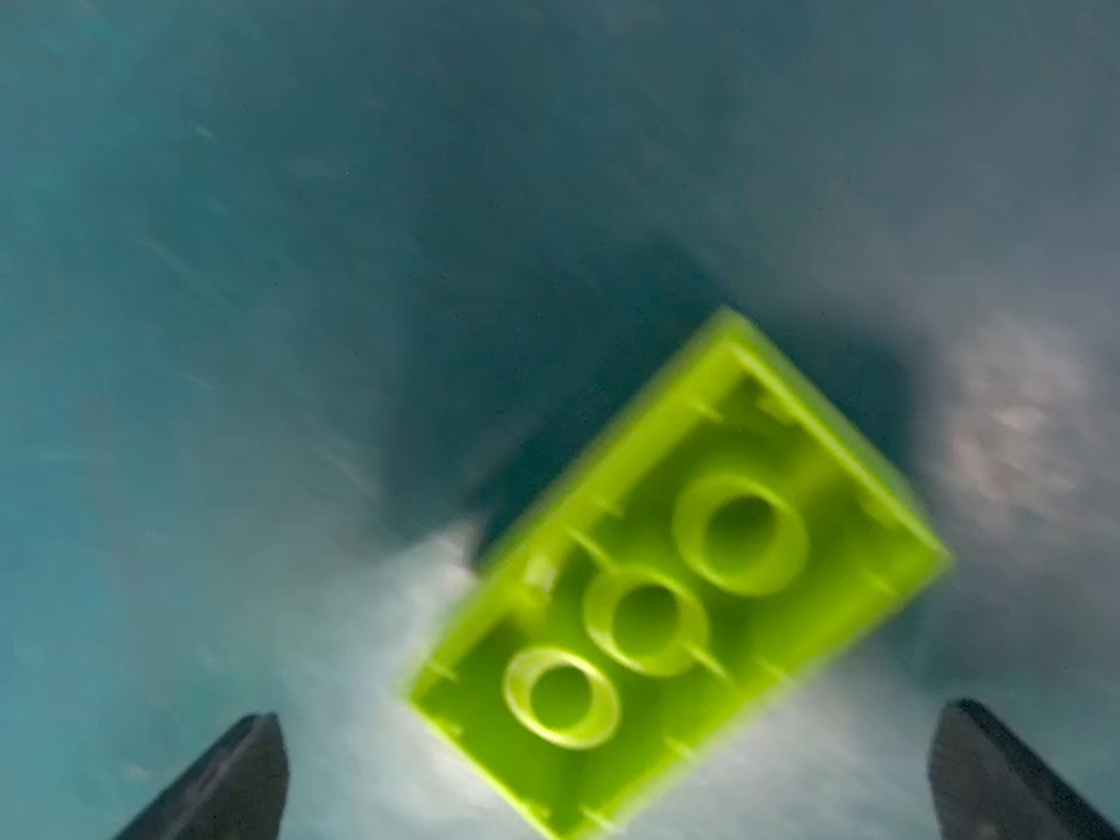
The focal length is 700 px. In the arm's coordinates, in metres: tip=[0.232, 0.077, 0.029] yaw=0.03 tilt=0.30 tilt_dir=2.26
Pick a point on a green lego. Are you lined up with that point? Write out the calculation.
Green lego: at (727, 539)
Spot straight below the gripper: (573, 748)
Gap right in the image ≈ 0.020 m
Gap up in the image ≈ 0.029 m
Image right, in the arm's axes = (cos(yaw), sin(yaw)) = (cos(0.03), sin(0.03)) = (1.000, 0.030)
Image up, in the arm's axes = (-sin(yaw), cos(yaw)) = (-0.030, 1.000)
Move = gap right × image right + gap up × image up = 0.020 × (1.000, 0.030) + 0.029 × (-0.030, 1.000) = (0.019, 0.030) m
New position = tip + move = (0.232, 0.077) + (0.019, 0.030) = (0.251, 0.107) m
Length of the move = √(0.019² + 0.030²) = 0.036 m
Lined up (within 0.02 m)? 0.036 ≥ 0.02, so no
